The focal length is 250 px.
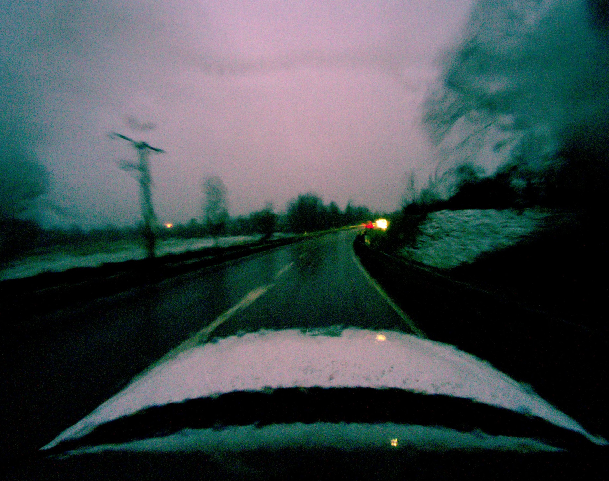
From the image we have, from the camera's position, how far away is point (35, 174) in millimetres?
9155

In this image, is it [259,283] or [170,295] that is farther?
[259,283]

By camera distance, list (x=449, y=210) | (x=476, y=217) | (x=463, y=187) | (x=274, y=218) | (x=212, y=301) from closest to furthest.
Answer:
(x=212, y=301), (x=476, y=217), (x=449, y=210), (x=463, y=187), (x=274, y=218)

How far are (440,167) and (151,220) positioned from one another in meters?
20.0

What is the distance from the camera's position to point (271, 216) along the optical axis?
122 feet

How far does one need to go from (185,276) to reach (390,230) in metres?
30.1

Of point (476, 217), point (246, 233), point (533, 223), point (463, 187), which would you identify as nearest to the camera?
point (533, 223)

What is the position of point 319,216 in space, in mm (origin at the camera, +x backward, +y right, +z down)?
(-65062, 3916, -6031)

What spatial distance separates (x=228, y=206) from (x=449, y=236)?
1984cm

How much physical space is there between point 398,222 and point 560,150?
3064 centimetres

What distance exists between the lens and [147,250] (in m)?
20.0

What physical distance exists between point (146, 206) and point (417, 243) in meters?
23.1

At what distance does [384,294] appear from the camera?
6.30 meters

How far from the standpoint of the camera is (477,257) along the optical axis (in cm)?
1605

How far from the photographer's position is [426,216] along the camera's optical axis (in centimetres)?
2638

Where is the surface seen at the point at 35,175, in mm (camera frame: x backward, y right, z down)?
(-9164, -9272, -2226)

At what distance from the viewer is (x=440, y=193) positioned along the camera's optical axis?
3311 centimetres

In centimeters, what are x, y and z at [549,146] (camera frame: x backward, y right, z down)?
(-622, 632, -240)

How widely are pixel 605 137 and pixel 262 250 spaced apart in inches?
700

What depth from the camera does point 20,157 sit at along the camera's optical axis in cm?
902

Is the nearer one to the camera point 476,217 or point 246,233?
point 246,233

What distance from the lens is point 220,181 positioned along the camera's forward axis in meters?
22.7

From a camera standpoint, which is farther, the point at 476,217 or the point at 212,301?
the point at 476,217
